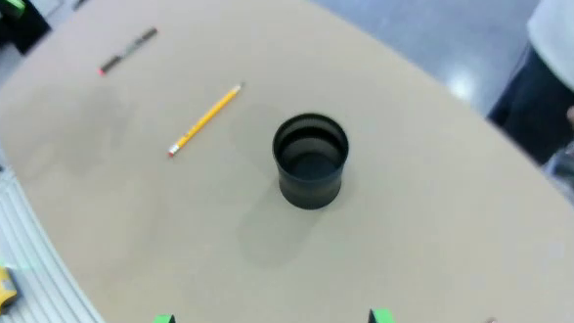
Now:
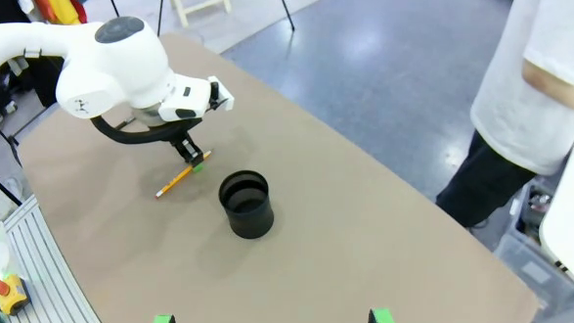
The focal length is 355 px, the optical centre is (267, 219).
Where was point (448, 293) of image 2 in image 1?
[547, 272]
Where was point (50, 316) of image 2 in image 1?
[46, 311]
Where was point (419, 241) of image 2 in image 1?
[516, 207]
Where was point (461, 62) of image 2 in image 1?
out of view
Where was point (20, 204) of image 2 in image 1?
[1, 173]
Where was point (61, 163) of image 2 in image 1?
[40, 120]
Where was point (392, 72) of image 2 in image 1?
[410, 1]
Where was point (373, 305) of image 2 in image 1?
[471, 293]
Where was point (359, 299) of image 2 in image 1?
[455, 286]
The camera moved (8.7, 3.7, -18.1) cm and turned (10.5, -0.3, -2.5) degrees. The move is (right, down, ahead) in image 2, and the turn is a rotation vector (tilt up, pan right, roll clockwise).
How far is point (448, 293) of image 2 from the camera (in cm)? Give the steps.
In image 1: (547, 272)
Lens distortion: too large to triangulate
Estimated depth ~ 55.0 cm
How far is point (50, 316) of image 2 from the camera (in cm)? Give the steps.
In image 1: (46, 311)
Lens distortion: too large to triangulate
Estimated depth ~ 74.5 cm
